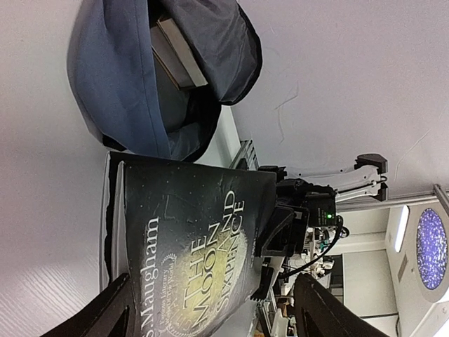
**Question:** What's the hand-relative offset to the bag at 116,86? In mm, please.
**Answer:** left: 132 millimeters, up: 59 millimeters and forward: 229 millimeters

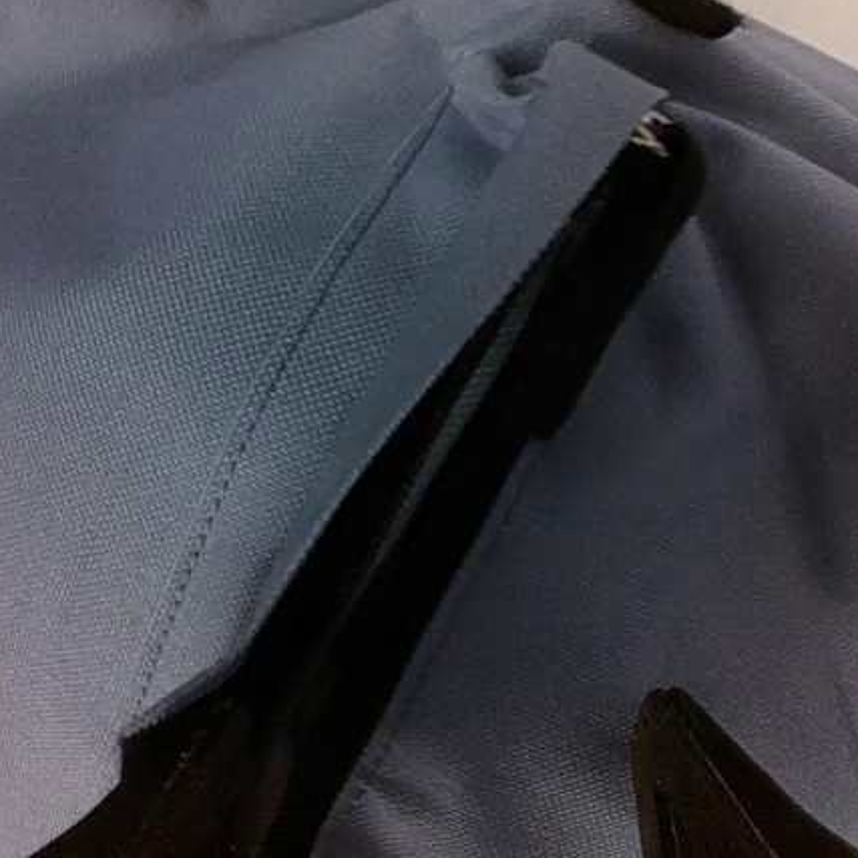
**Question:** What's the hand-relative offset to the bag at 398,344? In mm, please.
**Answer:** left: 10 millimeters, up: 47 millimeters and forward: 31 millimeters

